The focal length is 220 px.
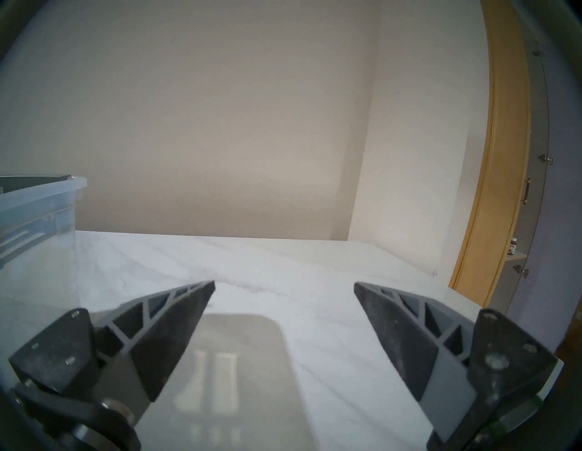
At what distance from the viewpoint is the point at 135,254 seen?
0.583 metres

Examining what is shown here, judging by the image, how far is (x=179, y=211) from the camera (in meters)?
0.933

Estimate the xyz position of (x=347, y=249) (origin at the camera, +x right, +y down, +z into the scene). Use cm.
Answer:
(24.2, 11.0, 88.2)

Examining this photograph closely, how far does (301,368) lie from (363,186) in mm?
957

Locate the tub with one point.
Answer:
(38, 219)

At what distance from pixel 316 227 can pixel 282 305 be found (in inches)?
28.05

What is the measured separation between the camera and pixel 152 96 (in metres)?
0.786

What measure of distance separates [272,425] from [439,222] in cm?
75.4

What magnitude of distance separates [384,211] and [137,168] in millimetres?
1058

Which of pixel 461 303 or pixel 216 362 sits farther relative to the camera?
pixel 461 303

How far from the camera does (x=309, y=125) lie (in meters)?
0.992

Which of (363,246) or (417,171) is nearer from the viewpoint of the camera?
(417,171)

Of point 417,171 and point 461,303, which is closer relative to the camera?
point 461,303

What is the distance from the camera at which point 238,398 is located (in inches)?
9.61

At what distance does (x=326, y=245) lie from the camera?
35.69 inches

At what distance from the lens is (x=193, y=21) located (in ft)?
2.437

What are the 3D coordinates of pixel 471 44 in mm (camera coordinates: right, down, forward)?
(595, -575, 526)

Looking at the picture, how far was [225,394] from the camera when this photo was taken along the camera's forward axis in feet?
0.810
